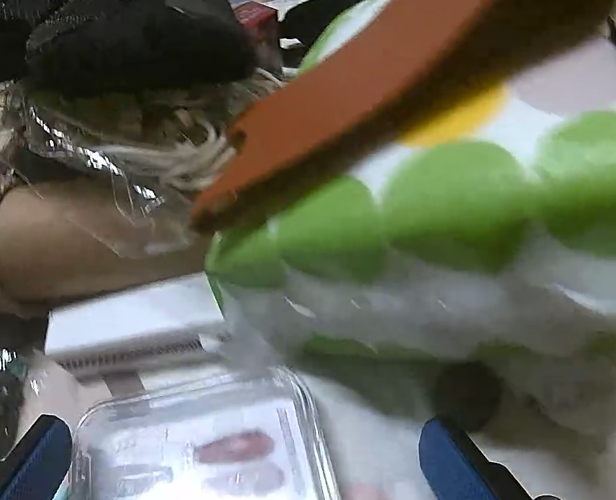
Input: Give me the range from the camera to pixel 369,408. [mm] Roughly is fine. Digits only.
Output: 110
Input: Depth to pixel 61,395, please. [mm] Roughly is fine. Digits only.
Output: 113
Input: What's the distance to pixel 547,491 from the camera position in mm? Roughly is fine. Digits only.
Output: 89
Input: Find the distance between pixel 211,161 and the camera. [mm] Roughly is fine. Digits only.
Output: 110
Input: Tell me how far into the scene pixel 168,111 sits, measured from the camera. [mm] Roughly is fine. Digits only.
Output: 111
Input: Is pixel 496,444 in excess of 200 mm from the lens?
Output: No.
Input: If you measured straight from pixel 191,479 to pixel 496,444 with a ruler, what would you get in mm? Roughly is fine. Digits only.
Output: 88
